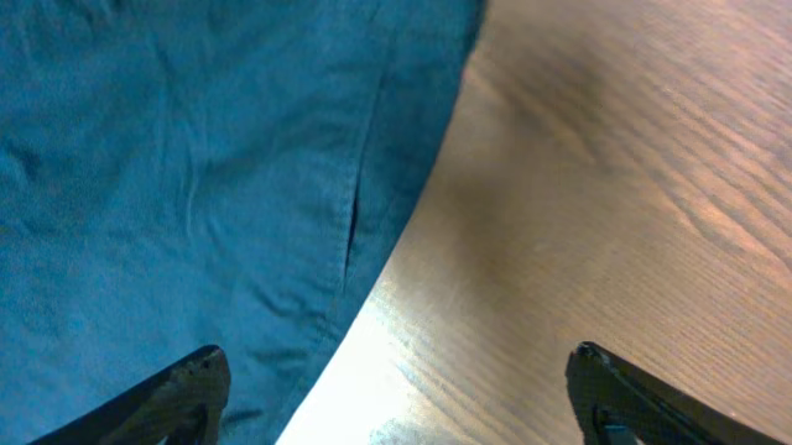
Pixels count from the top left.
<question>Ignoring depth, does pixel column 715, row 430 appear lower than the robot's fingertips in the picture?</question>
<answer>Yes.</answer>
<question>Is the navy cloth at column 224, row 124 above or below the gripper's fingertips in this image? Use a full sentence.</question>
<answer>In the image, the navy cloth at column 224, row 124 is above the gripper's fingertips.</answer>
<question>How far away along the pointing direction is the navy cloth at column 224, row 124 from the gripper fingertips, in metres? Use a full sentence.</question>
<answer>The fingertips would draw level with the navy cloth at column 224, row 124 after a forward move of 0.18 metres.</answer>
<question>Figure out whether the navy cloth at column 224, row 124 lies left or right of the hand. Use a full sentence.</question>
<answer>Compared with the jaws, the navy cloth at column 224, row 124 is off to the left.</answer>
